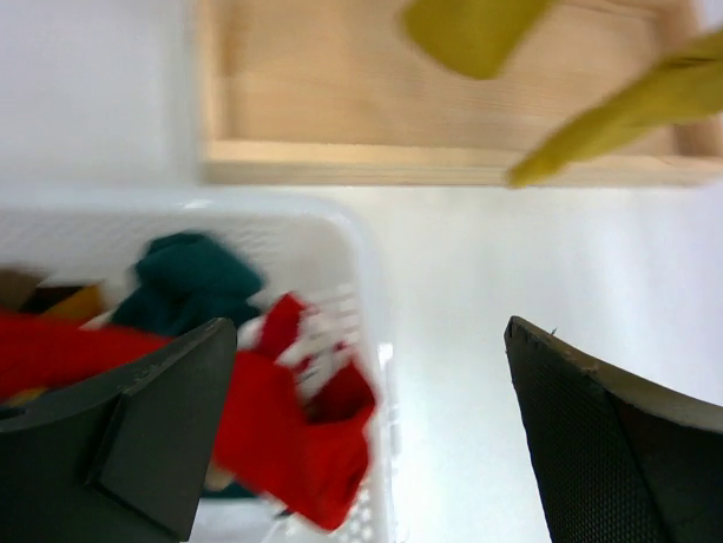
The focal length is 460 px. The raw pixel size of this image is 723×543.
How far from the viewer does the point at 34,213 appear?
0.230 meters

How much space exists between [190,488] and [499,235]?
1.260ft

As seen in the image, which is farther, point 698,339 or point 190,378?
point 698,339

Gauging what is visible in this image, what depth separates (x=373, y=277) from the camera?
0.923ft

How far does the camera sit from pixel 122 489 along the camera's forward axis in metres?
0.084

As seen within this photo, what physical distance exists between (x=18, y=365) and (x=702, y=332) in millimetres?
629

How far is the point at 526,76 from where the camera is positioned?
488 millimetres

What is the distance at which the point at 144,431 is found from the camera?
0.304 feet

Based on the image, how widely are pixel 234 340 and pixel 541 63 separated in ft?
1.608

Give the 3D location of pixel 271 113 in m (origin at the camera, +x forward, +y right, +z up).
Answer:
(0.383, -0.075, 0.131)

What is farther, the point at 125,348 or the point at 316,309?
the point at 316,309

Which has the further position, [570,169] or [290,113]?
[570,169]

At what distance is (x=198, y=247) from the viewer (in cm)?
26.9

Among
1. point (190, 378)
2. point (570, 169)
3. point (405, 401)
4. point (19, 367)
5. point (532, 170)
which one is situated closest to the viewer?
point (190, 378)

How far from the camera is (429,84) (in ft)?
1.454

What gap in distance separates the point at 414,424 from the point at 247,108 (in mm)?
295

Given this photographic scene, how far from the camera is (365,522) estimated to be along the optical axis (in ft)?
0.877

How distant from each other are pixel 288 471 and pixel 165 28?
0.348m

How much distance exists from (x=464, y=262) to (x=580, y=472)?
13.26 inches

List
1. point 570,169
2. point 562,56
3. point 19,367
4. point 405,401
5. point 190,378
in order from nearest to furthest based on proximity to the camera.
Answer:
point 190,378
point 19,367
point 405,401
point 570,169
point 562,56

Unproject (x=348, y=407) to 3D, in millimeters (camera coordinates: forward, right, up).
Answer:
(256, -7, -76)

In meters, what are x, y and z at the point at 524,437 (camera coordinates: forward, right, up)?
(0.415, 0.147, -0.150)

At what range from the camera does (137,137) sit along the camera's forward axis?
1.138ft
